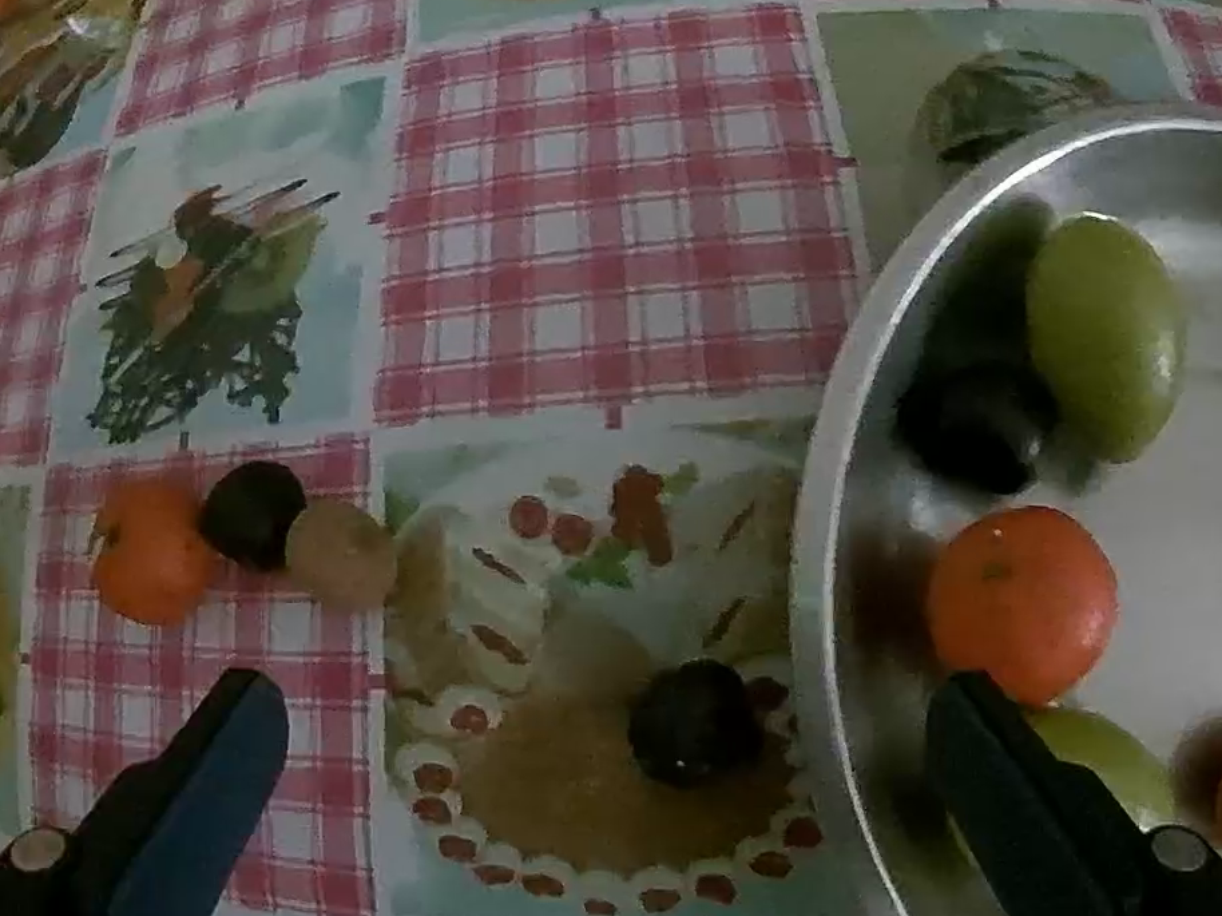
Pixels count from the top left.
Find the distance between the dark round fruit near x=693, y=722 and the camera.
The depth is 15.3 centimetres.
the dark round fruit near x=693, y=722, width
I'd estimate 2.6 centimetres.
